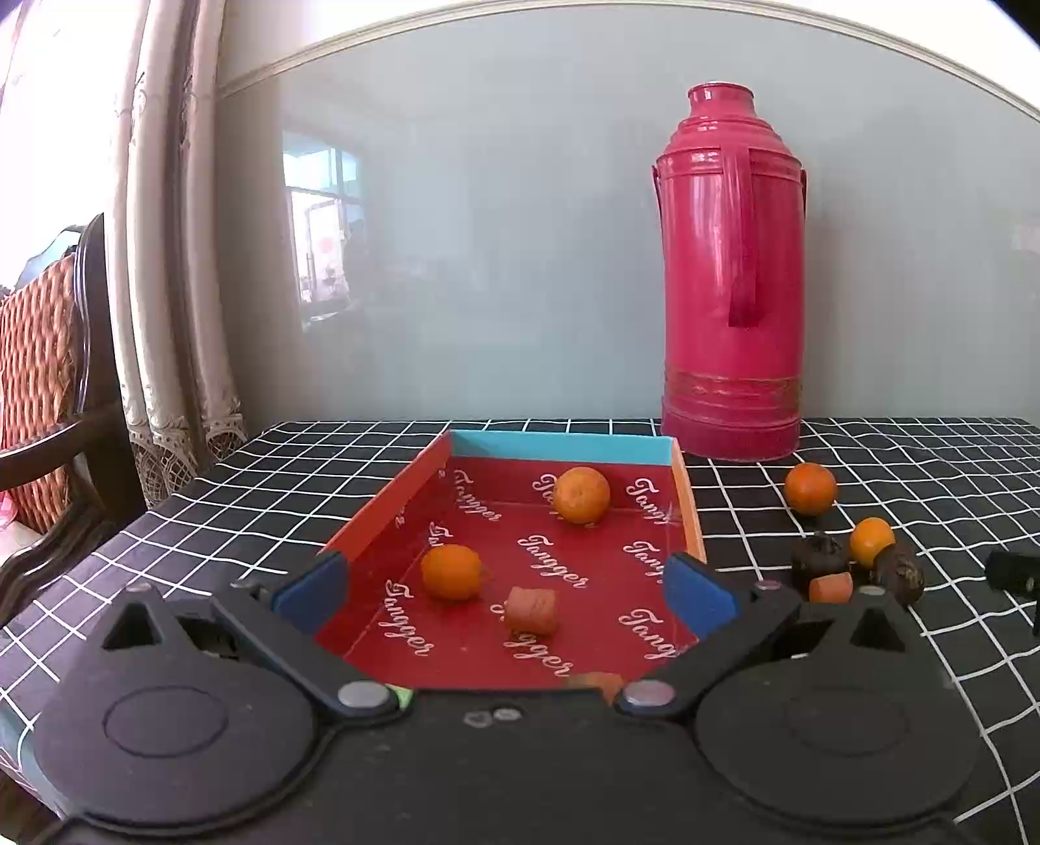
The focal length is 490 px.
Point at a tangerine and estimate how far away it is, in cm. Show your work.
Location: (579, 491)
Endpoints: (552, 495), (610, 495)
Size in the image = 610 - 552 = 58 px
True size ≈ 3.8 cm
Depth = focal length × true size / size in the image = 490 × 3.8 / 58 = 32.1 cm
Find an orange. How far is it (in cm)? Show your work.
Location: (449, 567)
Endpoints: (421, 572), (480, 572)
Size in the image = 480 - 421 = 59 px
True size ≈ 3.2 cm
Depth = focal length × true size / size in the image = 490 × 3.2 / 59 = 26.6 cm
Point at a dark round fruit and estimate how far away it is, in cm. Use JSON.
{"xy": [818, 556], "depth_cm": 23.5}
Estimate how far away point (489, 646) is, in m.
0.224
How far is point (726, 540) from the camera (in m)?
0.298
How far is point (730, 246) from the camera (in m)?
0.339
